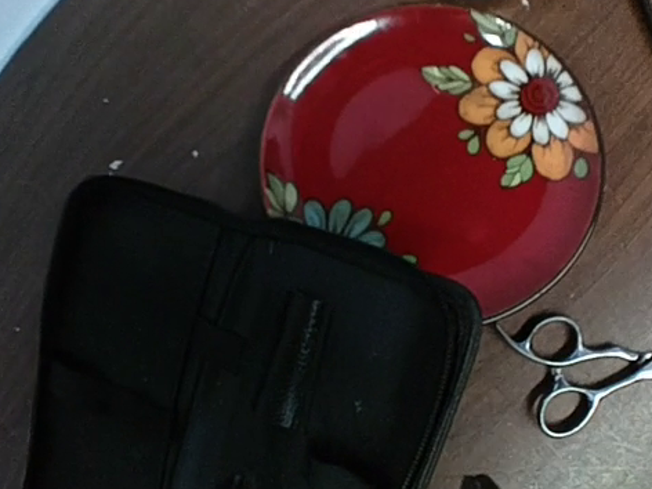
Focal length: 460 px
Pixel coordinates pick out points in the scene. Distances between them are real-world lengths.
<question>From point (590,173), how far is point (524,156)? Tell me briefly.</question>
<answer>Around 3.2cm, point to point.</answer>
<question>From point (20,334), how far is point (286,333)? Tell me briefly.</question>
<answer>Around 19.9cm, point to point.</answer>
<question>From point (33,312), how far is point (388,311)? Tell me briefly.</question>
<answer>Around 23.0cm, point to point.</answer>
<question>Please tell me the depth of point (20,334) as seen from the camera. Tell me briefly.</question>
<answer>About 25.7cm from the camera.</answer>
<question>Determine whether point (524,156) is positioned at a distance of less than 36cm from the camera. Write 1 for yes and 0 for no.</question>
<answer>1</answer>
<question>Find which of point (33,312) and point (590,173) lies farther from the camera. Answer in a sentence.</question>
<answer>The more distant is point (33,312).</answer>
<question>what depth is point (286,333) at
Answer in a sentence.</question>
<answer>It's roughly 18.8cm from the lens.</answer>
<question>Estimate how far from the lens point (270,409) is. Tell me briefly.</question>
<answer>Depth: 18.7cm.</answer>
